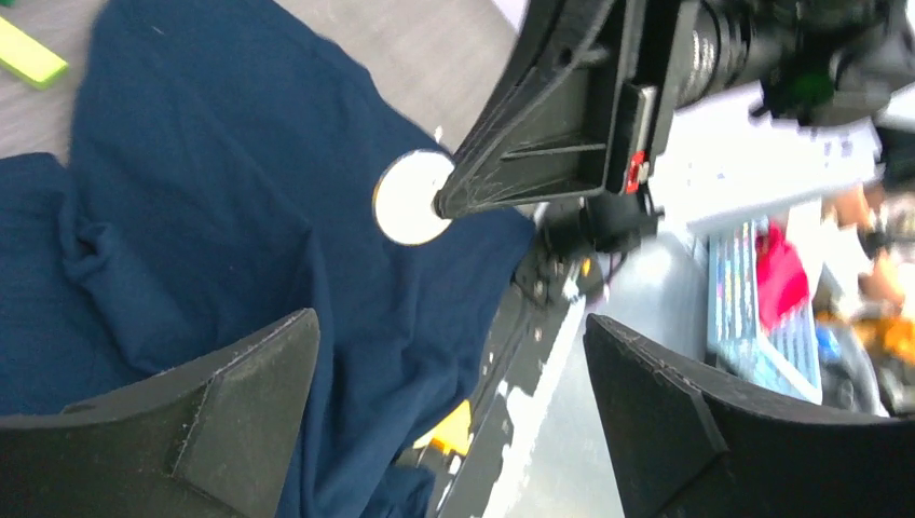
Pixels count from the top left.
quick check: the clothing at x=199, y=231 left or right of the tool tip left
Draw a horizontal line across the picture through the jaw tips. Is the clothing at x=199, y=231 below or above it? above
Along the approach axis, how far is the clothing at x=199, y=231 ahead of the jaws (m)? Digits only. 0.164
